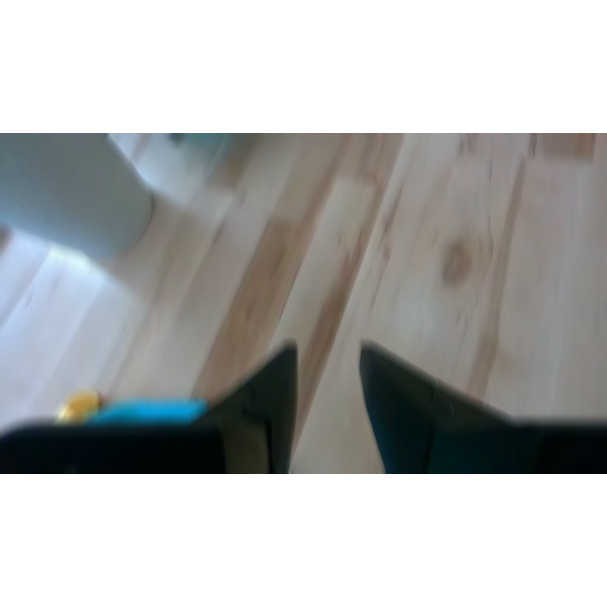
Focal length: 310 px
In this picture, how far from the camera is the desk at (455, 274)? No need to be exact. 21 cm
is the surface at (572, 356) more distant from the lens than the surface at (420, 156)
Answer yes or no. no
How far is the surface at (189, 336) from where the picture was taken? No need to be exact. 24 cm
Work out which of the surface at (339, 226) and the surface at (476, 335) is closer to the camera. the surface at (476, 335)
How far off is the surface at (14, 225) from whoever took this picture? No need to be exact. 22 cm
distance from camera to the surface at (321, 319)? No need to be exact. 22 cm
